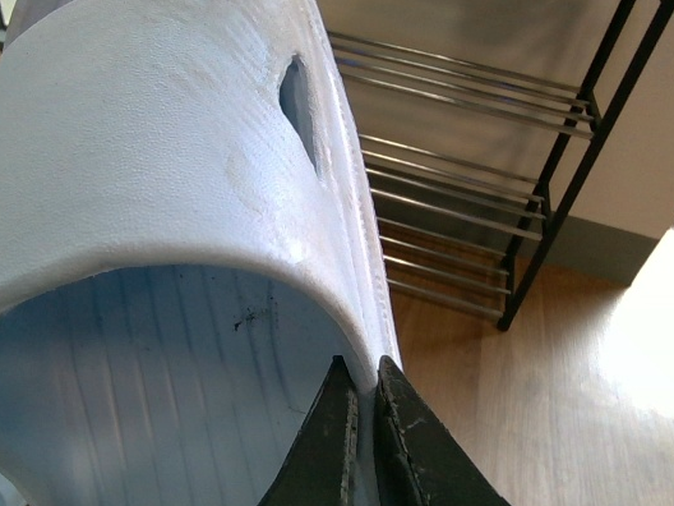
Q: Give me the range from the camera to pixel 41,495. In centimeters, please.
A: 11.1 centimeters
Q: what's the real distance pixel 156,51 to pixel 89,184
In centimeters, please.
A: 2.8 centimeters
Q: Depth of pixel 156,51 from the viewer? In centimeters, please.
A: 8.4 centimeters
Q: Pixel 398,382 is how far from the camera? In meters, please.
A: 0.086 meters
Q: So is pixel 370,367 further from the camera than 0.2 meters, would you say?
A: no
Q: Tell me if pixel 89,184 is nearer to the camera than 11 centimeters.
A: yes
